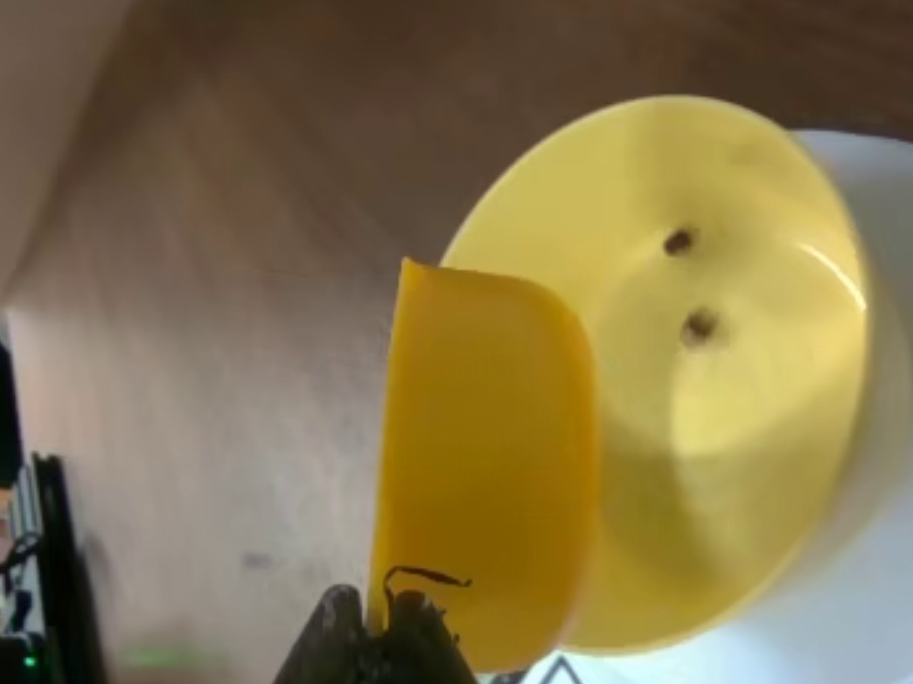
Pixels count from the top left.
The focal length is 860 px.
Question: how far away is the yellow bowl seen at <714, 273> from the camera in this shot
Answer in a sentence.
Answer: Looking through the camera, the yellow bowl seen at <714, 273> is about 21.3 cm away.

